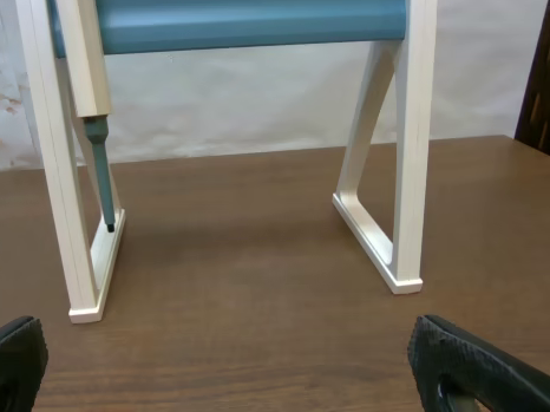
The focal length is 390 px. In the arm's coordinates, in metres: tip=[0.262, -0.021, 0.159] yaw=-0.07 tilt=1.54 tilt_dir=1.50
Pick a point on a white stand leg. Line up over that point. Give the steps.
White stand leg: at (395, 257)
Where the gripper would land: below the image
Offset right in the image: about 0.142 m
Offset up in the image: about 0.203 m
Image right, in the arm's axes = (cos(yaw), sin(yaw)) = (cos(-0.07), sin(-0.07)) = (0.998, -0.070)
Image up, in the arm's axes = (-sin(yaw), cos(yaw)) = (0.070, 0.998)
Move = offset right * image right + offset up * image up = 0.142 * (0.998, -0.070) + 0.203 * (0.070, 0.998) = (0.156, 0.193) m
Goal = tip + move = (0.262, -0.021) + (0.156, 0.193) = (0.418, 0.172) m
Length of the move = sqrt(0.156^2 + 0.193^2) = 0.248 m
Lined up before the move (within 0.02 m)? 0.248 >= 0.02, so no
